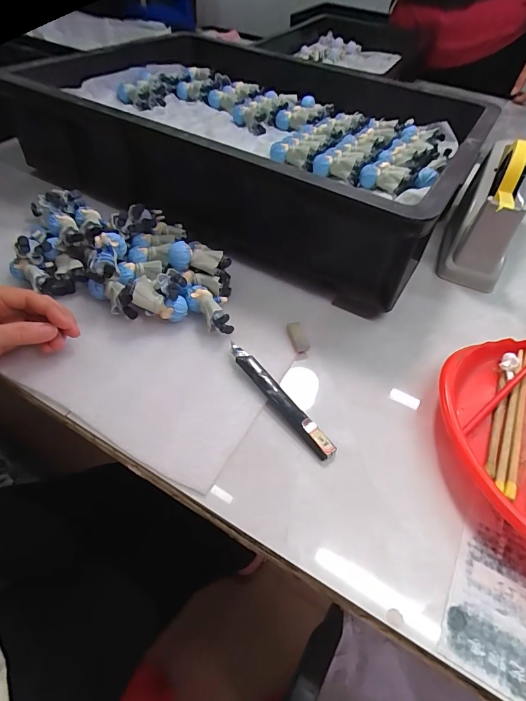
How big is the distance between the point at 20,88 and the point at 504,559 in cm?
71.2

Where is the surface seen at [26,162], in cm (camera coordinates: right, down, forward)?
(-36.1, -28.5, 59.0)

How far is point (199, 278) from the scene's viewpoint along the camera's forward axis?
405 millimetres

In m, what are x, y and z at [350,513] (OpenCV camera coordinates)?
(0.066, 0.122, 0.279)

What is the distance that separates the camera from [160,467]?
0.965ft

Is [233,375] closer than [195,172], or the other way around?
[233,375]

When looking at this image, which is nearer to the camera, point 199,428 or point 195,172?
point 199,428

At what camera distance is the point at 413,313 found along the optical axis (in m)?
0.421

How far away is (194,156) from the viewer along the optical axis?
0.412 metres

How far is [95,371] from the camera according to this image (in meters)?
0.354

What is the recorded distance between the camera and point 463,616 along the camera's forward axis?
24.1cm

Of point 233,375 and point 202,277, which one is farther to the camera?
point 202,277

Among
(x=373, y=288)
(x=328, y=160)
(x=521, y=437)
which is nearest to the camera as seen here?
(x=521, y=437)

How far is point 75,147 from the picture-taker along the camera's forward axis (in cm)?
51.5

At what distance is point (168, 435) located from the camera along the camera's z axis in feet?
1.021

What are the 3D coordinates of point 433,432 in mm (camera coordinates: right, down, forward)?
(149, 72, 327)

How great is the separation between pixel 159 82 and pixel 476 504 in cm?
74.8

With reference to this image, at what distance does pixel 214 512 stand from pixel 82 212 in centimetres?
36.0

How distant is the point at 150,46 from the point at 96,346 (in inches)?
26.03

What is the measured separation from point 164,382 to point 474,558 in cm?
28.1

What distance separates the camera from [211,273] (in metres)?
0.402

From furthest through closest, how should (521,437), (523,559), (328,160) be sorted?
(328,160) → (521,437) → (523,559)

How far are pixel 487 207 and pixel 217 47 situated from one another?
595 millimetres
